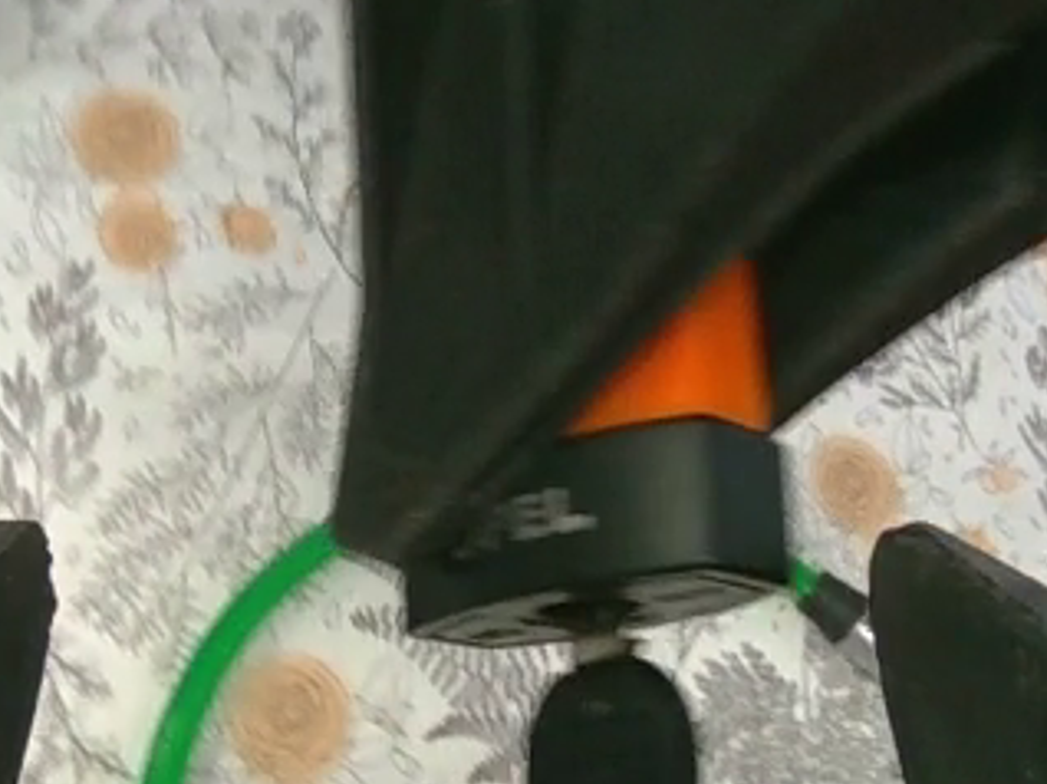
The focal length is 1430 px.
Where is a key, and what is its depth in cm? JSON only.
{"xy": [614, 729], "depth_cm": 14.7}
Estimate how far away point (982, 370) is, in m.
0.595
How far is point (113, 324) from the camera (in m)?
0.484
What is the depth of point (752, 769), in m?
0.489
